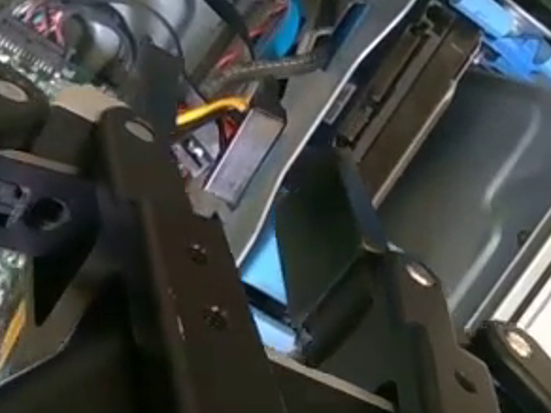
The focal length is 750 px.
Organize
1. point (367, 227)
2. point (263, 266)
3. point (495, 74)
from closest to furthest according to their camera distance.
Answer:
point (367, 227)
point (263, 266)
point (495, 74)

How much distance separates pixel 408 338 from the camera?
10.4 cm

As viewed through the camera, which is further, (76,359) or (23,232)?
(23,232)

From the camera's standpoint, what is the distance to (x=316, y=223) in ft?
0.479

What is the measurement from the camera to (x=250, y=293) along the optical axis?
8.21 inches

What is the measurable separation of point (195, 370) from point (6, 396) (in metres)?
0.018

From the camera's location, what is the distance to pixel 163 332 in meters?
0.077

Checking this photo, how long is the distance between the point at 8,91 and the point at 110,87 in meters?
0.217

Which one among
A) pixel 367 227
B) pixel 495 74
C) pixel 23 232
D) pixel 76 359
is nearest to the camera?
pixel 76 359

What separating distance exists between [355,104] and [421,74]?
2.0 centimetres

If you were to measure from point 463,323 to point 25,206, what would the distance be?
0.522 ft

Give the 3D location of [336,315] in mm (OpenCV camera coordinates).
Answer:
(10, 18, 125)

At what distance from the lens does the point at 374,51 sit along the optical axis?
209 mm

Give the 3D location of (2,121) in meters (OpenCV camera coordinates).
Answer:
(-0.036, -0.011, 0.096)

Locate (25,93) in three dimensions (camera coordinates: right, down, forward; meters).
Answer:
(-0.036, -0.016, 0.104)

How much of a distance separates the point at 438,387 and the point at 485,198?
16.7 centimetres

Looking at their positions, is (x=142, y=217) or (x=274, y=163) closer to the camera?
(x=142, y=217)

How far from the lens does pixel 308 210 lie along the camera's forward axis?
0.496 feet

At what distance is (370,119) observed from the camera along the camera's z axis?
207 millimetres

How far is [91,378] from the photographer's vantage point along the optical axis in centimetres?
7.7

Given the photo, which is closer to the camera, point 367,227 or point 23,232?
point 23,232

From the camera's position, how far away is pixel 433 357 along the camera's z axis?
3.90 inches

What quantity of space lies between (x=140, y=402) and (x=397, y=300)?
48mm
